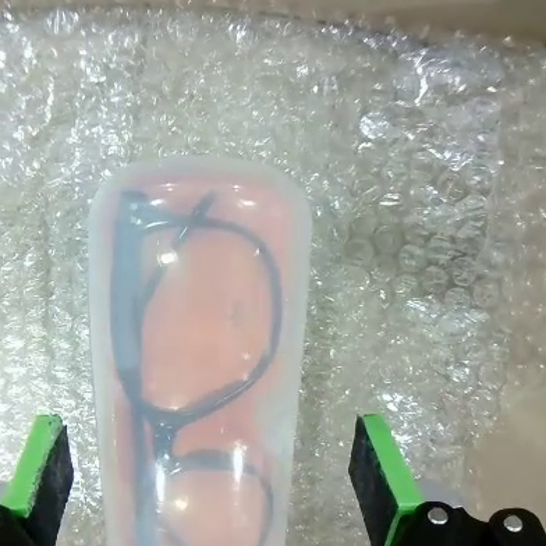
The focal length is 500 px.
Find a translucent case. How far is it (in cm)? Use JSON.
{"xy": [198, 240], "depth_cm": 13.7}
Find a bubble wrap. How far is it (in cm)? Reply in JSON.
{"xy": [456, 160], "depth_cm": 14.3}
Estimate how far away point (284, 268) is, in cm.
14.4
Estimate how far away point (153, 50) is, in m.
0.134
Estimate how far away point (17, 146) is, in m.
0.140
